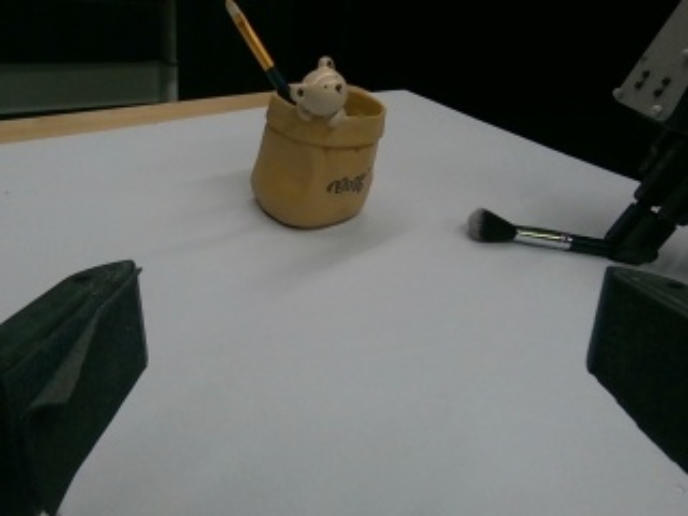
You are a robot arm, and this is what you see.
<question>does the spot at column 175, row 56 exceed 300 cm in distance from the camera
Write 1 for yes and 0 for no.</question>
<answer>0</answer>
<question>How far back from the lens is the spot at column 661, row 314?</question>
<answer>I'd say 7.5 cm.</answer>
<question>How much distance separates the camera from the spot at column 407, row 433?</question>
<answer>The depth is 19.9 cm.</answer>
